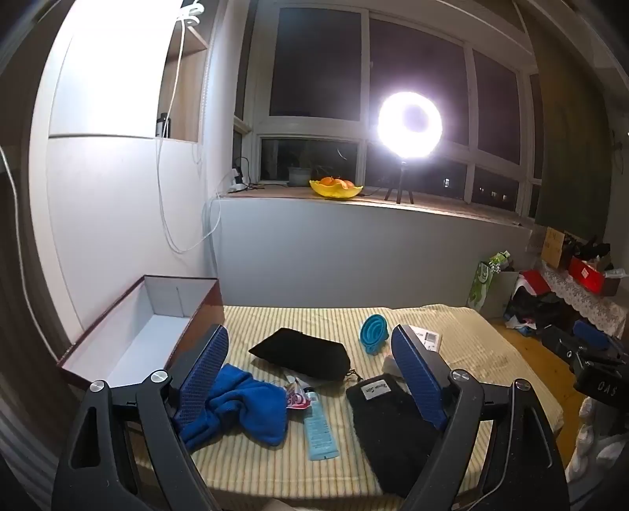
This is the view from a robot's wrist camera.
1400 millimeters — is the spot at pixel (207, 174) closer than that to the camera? Yes
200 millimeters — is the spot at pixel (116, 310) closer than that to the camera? No
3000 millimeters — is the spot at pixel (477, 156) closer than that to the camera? Yes
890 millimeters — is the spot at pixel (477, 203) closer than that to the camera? No
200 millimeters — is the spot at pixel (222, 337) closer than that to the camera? Yes
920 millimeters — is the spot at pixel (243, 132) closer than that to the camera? No
